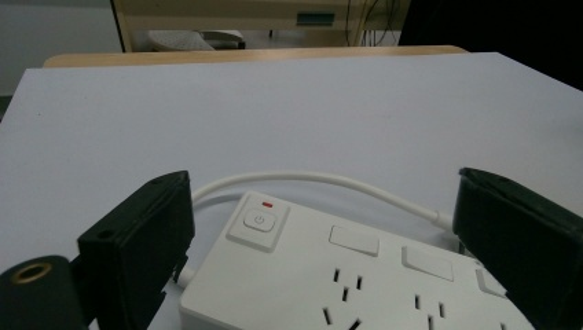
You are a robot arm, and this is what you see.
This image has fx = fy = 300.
### depth check: the point at (168, 165) beyond the point at (393, 272)?
(1) No
(2) Yes
2

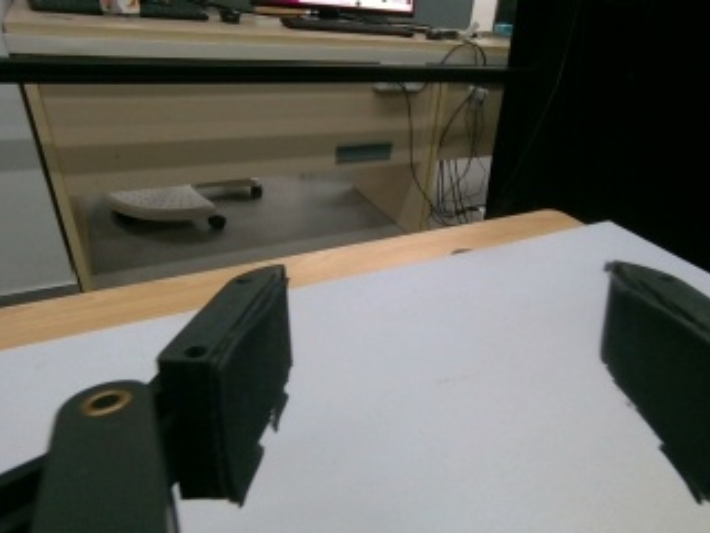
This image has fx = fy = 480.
### depth check: the point at (529, 152) beyond the point at (518, 434)?
(1) No
(2) Yes
2

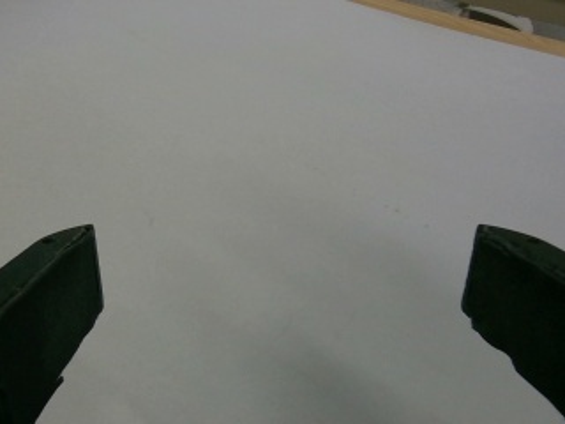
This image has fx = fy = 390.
### depth check: the point at (414, 105) beyond the point at (558, 366)?
(1) Yes
(2) No
1

